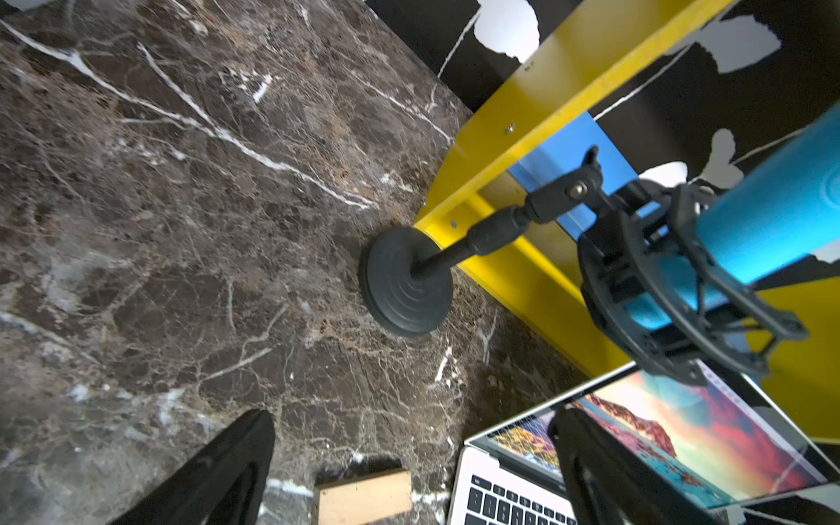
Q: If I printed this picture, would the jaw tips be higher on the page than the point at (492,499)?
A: Yes.
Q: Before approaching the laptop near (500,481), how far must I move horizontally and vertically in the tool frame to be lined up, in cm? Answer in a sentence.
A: Aligning the claw with the laptop near (500,481) in the gripper's own frame takes 8.8 cm right and 23.4 cm down.
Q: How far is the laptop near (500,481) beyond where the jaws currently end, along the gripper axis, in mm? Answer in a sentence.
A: The gripper's remaining advance to be level with the laptop near (500,481) is 104 mm.
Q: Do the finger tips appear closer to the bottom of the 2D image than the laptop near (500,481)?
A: No.
